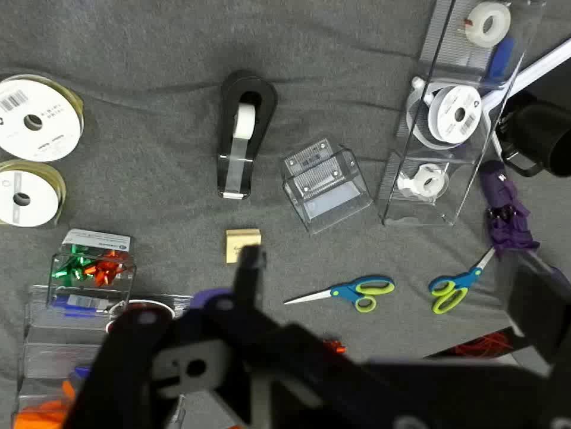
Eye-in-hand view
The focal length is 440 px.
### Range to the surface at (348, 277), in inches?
~31.4 in

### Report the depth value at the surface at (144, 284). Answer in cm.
~71.7 cm

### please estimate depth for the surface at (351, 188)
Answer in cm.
~67.7 cm

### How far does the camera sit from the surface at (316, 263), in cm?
~76.4 cm

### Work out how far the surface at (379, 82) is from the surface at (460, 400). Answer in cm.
~57.6 cm

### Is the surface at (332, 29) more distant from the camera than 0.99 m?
No

